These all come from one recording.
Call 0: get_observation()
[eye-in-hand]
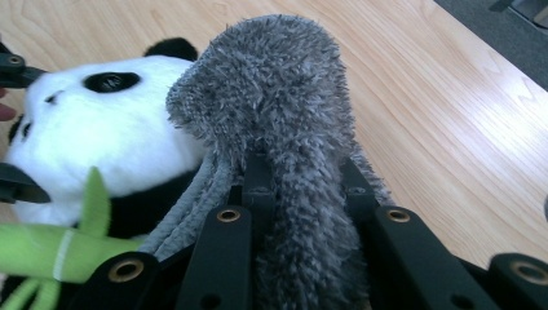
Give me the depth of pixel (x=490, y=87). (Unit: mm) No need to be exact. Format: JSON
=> {"estimate_mm": 264}
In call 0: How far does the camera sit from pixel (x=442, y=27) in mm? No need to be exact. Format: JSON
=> {"estimate_mm": 288}
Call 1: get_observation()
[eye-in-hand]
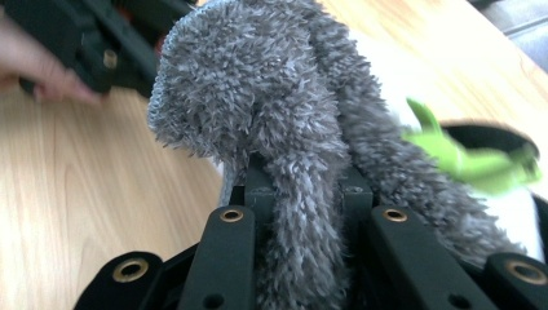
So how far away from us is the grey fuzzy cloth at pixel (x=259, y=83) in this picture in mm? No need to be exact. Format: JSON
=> {"estimate_mm": 87}
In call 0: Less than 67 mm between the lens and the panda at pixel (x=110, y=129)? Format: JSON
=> {"estimate": false}
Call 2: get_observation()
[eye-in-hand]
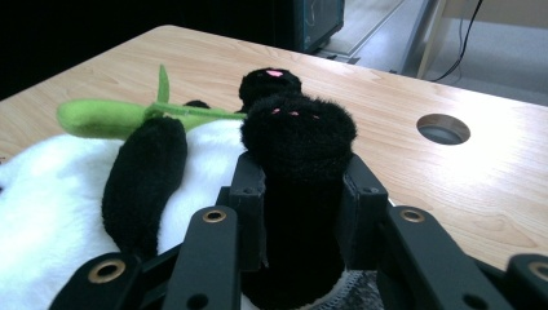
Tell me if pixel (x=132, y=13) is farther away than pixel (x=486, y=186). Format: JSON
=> {"estimate": true}
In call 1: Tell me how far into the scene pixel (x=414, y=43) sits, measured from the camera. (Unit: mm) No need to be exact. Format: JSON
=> {"estimate_mm": 309}
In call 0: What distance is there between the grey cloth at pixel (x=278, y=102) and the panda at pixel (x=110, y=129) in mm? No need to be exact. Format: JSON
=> {"estimate_mm": 83}
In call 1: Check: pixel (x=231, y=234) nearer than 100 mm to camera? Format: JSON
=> {"estimate": true}
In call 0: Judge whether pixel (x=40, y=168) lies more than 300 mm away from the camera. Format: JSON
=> {"estimate": false}
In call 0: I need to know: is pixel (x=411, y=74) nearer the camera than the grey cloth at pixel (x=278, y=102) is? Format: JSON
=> {"estimate": false}
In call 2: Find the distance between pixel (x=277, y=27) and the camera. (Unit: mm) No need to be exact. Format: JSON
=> {"estimate_mm": 1427}
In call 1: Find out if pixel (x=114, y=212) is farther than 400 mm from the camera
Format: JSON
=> {"estimate": false}
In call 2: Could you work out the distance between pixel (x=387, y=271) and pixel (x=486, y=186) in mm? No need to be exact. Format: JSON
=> {"estimate_mm": 223}
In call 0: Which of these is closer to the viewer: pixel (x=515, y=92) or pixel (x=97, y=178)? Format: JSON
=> {"estimate": "pixel (x=97, y=178)"}
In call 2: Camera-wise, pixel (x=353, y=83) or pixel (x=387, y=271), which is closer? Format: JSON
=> {"estimate": "pixel (x=387, y=271)"}
